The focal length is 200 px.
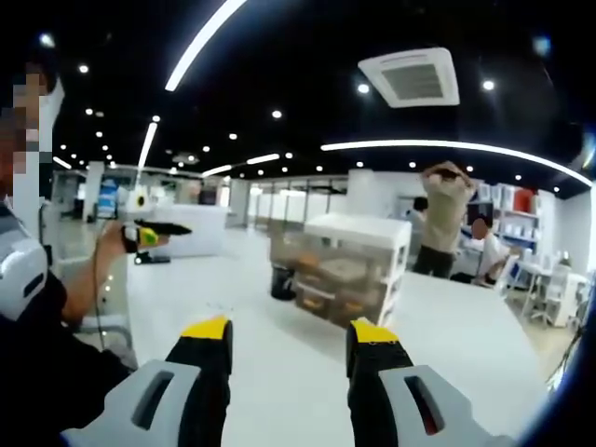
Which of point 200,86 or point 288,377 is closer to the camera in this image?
point 288,377

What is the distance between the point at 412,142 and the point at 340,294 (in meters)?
3.506

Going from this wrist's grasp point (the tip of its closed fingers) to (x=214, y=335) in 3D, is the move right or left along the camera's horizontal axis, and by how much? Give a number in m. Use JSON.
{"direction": "left", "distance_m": 0.049}

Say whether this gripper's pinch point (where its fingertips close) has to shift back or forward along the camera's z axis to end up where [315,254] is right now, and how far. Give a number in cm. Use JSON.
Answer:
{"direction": "forward", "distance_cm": 19.2}

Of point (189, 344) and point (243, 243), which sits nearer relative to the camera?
point (189, 344)

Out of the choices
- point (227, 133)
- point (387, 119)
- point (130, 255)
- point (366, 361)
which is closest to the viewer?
point (366, 361)

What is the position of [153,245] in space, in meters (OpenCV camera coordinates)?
(-0.240, 0.025, 0.276)

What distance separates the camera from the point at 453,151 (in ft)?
9.581

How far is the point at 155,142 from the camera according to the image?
3.943 metres

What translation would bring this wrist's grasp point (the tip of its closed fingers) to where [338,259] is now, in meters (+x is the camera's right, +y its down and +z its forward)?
(0.057, -0.012, 0.161)

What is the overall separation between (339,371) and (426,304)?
1.483ft

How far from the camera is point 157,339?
0.258 metres

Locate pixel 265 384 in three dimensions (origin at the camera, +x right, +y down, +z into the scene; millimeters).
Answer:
(-40, 224, 222)

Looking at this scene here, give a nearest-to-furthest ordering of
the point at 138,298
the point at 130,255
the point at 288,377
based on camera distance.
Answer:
the point at 288,377 < the point at 138,298 < the point at 130,255

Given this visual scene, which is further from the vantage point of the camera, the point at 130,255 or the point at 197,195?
the point at 197,195

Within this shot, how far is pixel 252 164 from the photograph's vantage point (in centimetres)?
530.3

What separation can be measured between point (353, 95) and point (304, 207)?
3547 millimetres

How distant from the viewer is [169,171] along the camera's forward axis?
16.051ft

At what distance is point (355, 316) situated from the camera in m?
0.376

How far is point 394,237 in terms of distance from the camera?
13.07 inches

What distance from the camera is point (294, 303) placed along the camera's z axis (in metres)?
0.520

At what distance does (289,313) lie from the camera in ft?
1.512

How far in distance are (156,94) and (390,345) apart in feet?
12.437

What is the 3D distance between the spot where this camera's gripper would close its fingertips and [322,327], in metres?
0.326

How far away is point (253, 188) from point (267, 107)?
2.812m

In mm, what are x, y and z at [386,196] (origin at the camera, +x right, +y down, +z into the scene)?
(2396, -867, 4654)

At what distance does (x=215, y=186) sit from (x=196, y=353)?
18.927 feet
